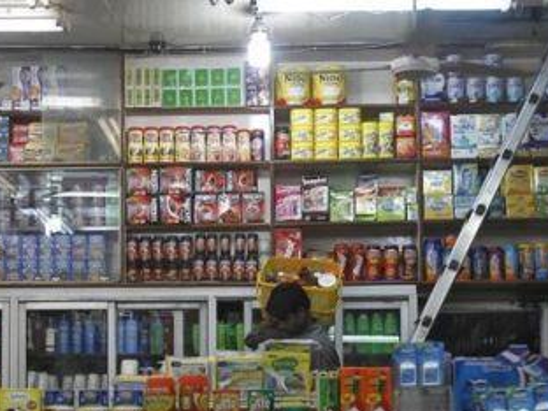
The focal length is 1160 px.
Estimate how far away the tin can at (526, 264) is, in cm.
795.3
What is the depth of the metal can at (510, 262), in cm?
795.7
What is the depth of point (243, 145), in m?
8.125
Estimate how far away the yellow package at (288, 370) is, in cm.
441.8
